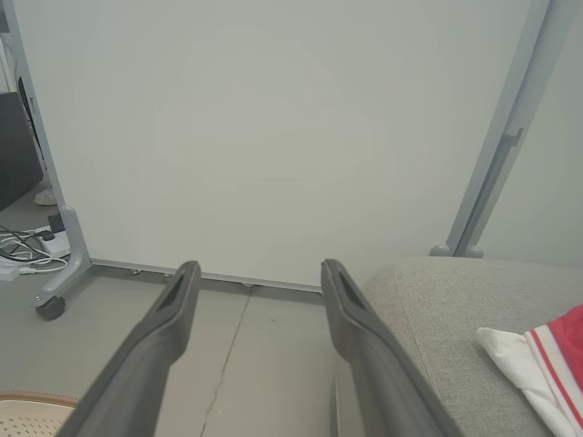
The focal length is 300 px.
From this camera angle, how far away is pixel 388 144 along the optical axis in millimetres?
647

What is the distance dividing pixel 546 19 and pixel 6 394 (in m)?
1.06

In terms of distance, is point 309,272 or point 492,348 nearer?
point 492,348

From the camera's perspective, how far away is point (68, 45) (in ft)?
1.78

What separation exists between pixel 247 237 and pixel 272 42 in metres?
0.44

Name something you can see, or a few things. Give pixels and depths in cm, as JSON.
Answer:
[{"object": "seat", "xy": [444, 303], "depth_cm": 35.7}]

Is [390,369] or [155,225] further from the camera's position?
[155,225]

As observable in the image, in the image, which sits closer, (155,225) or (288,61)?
(288,61)

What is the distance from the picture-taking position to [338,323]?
86mm

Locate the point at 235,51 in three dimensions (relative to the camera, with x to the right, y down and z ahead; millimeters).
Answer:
(-107, -321, 561)

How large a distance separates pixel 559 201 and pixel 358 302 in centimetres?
83.1

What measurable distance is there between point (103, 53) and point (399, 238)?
76.9 cm

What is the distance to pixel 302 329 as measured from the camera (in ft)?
2.53

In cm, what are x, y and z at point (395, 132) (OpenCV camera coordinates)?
(20.9, -17.5, 63.5)

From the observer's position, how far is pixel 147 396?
0.205 ft

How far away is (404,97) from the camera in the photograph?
1.982 ft

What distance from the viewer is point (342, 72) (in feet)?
1.91

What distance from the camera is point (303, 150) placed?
65.2 cm
